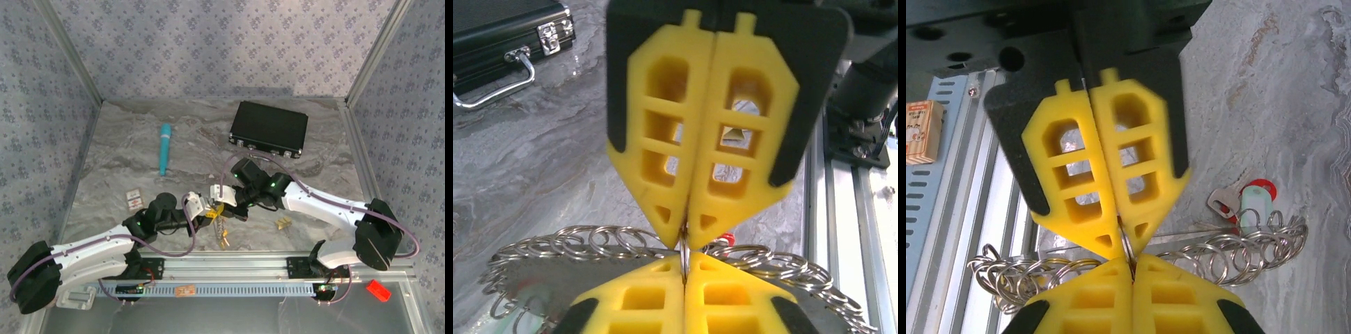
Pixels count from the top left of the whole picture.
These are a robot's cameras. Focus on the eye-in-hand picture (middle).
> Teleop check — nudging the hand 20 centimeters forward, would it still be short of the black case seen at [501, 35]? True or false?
True.
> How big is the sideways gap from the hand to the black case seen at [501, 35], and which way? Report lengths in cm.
Left 22.2 centimeters.
